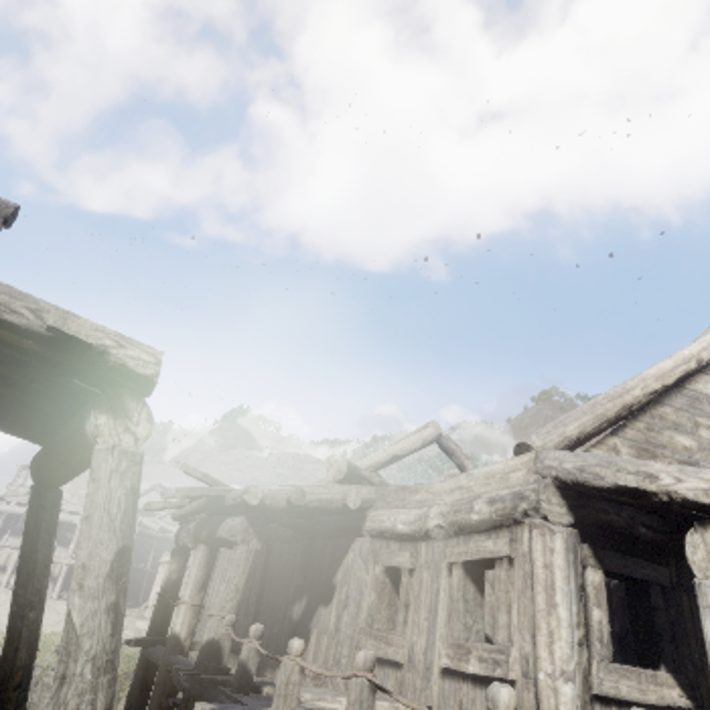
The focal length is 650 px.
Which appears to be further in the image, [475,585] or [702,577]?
[475,585]

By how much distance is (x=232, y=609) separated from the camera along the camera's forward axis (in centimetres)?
1056

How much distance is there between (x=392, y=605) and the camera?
11.0m

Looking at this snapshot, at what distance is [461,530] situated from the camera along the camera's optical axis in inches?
365

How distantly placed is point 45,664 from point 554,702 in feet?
76.4

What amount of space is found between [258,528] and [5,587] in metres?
40.3

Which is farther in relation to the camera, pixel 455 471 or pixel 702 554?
pixel 455 471

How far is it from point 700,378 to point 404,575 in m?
5.47

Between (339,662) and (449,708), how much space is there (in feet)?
9.55

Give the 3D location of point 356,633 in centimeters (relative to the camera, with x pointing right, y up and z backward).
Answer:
(0, -436, -1113)

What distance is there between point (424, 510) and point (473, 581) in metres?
1.46

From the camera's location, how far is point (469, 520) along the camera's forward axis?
906 cm

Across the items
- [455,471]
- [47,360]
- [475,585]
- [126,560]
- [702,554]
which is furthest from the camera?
[455,471]

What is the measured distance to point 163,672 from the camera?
12081mm

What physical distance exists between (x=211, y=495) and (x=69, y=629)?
24.3 ft

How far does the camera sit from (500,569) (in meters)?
8.27

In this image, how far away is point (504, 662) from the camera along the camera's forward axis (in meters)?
7.72

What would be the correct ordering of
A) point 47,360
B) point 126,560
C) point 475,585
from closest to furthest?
point 126,560 → point 47,360 → point 475,585

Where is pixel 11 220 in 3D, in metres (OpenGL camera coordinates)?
(-5.45, 2.17, -9.94)

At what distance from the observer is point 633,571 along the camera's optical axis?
8.21 m

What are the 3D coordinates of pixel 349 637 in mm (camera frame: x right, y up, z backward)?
(-97, -4412, -11108)

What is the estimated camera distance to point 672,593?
8.52 m

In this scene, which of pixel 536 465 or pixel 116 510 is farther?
pixel 536 465
